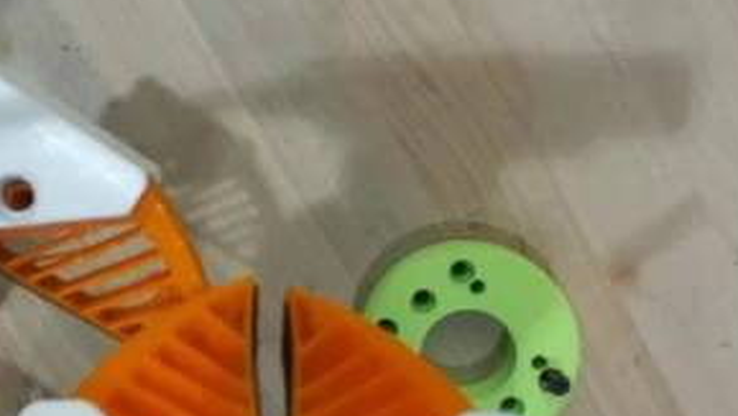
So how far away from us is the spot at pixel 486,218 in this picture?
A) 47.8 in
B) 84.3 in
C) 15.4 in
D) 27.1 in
C) 15.4 in
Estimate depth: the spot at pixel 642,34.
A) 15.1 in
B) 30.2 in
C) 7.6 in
A) 15.1 in
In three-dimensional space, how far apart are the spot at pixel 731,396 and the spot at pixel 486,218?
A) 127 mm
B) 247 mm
A) 127 mm
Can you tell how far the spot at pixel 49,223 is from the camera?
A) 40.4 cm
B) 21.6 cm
B) 21.6 cm
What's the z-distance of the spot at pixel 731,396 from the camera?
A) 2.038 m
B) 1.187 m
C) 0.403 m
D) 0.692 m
C) 0.403 m
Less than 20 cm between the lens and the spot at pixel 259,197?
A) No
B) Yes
A) No
